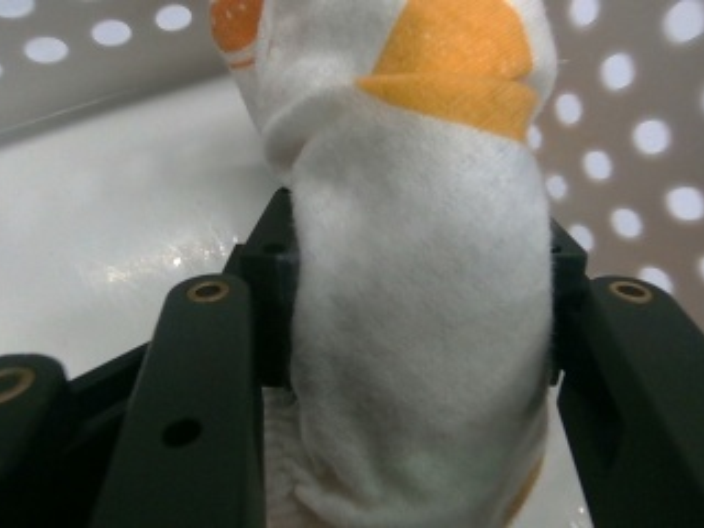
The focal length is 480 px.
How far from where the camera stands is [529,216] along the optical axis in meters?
0.072

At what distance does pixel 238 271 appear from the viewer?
8.7 centimetres

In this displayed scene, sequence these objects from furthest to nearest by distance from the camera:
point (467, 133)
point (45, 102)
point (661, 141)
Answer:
point (45, 102)
point (661, 141)
point (467, 133)

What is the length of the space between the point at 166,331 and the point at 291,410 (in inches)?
1.08

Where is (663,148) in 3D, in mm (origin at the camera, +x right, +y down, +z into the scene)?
(61, -23, 92)

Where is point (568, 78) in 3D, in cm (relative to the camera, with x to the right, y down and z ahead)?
(4.9, -4.2, 10.7)

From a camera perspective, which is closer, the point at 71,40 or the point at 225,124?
the point at 71,40

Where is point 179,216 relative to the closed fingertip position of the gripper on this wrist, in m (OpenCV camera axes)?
(-0.053, -0.008, 0.021)

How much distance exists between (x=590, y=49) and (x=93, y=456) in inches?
4.57

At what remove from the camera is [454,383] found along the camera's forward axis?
7.2 cm

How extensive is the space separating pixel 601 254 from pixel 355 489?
0.276ft

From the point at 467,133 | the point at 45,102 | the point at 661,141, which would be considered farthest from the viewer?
the point at 45,102

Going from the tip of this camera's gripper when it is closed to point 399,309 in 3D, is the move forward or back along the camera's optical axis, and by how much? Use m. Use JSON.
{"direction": "back", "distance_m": 0.036}

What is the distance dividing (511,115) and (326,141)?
0.029 metres

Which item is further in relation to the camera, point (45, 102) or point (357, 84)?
point (45, 102)

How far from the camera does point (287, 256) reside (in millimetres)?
81

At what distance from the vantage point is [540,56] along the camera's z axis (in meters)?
0.074

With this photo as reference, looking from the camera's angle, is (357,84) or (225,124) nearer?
(357,84)

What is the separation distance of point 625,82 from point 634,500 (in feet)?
0.253

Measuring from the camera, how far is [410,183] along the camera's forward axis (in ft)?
0.229

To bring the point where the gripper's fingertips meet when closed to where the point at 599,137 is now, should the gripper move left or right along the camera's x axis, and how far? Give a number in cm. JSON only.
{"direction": "right", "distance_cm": 4.8}

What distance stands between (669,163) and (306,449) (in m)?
0.088

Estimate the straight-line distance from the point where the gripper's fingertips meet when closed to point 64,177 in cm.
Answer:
8.5

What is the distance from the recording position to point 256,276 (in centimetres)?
8.3

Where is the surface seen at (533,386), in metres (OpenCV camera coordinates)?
(0.030, 0.020, 0.077)

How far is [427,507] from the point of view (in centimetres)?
7.5

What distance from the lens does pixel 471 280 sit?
70mm
